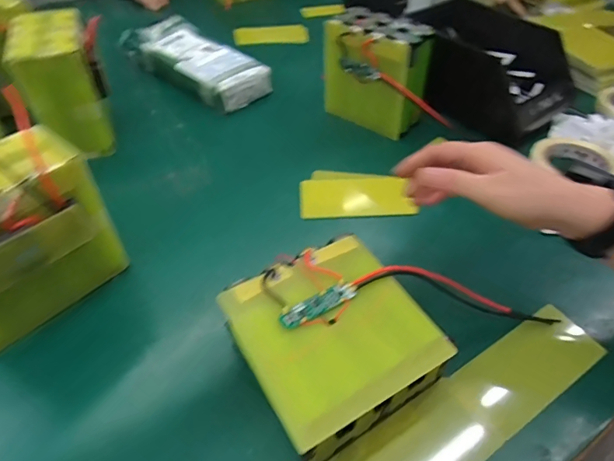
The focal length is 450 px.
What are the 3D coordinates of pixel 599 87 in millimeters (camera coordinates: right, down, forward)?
(509, -248, 740)

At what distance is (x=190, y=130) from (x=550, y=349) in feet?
1.734

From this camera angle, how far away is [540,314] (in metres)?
0.430

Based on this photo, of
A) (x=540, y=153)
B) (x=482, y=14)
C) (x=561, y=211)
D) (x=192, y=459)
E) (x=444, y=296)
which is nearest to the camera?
(x=561, y=211)

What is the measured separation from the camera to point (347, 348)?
0.337 m

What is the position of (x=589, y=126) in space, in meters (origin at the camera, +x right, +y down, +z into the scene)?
(0.423, -0.155, 0.637)

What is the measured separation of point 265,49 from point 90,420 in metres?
0.713

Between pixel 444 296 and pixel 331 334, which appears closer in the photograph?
pixel 331 334

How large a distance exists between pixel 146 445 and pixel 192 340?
89mm

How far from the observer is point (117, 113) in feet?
2.375

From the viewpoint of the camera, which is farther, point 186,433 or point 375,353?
point 186,433

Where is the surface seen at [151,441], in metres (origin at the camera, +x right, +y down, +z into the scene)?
(-0.123, 0.170, 0.380)

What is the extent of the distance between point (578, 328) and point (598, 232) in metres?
0.128

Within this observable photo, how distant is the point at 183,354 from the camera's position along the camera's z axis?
1.383ft

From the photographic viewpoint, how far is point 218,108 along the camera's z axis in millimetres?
699

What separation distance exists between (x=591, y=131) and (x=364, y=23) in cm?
36.4

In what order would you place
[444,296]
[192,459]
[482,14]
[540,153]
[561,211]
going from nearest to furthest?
[561,211], [192,459], [444,296], [540,153], [482,14]

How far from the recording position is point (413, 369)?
32.3cm

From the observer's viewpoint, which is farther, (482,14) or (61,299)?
(482,14)

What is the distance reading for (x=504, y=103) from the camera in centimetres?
62.6

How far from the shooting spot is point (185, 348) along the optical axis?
42.5 cm

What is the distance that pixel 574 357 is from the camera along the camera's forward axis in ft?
1.321

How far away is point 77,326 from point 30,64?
0.984ft
